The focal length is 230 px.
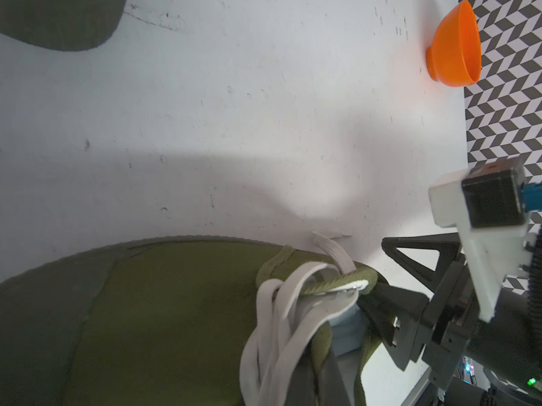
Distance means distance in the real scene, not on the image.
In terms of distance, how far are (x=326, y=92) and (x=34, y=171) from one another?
23.7 cm

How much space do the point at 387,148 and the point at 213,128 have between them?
253 mm

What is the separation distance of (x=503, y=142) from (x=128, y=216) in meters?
0.70

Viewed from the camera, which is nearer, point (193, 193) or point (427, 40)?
point (193, 193)

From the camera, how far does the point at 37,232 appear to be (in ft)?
0.41

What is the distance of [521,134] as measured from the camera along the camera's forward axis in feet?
1.43

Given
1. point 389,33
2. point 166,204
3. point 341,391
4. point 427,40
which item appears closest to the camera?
point 341,391

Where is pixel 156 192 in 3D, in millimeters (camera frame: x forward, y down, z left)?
(154, -6, 72)

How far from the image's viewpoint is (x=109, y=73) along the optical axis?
0.477 ft

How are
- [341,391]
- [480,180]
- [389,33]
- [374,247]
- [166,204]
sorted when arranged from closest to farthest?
1. [341,391]
2. [480,180]
3. [166,204]
4. [374,247]
5. [389,33]

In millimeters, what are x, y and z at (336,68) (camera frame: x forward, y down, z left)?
(259, -145, -77)

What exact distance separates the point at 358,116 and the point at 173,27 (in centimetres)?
20.8

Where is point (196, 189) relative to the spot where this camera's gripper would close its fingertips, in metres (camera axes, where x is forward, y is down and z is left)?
(0.074, -0.062, 0.062)

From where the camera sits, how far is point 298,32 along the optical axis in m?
0.23

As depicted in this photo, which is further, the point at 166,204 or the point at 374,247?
the point at 374,247

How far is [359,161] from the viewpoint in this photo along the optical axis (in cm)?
27.6

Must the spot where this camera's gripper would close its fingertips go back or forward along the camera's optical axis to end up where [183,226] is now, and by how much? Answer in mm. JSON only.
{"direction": "forward", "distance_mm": 67}

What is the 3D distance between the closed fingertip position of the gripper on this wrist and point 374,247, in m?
0.23

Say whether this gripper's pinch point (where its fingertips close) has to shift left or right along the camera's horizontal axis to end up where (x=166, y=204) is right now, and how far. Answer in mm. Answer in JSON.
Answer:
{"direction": "left", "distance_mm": 77}

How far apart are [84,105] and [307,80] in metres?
0.18

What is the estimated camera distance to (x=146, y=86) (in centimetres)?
15.5

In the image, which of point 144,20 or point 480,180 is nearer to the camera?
point 480,180

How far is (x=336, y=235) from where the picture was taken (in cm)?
24.1

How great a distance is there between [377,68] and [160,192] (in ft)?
1.04

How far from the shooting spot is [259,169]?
7.74 inches

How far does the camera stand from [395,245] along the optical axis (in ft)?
0.71

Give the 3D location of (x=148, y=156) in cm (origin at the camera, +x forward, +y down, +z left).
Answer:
(15.3, -2.7, 7.6)
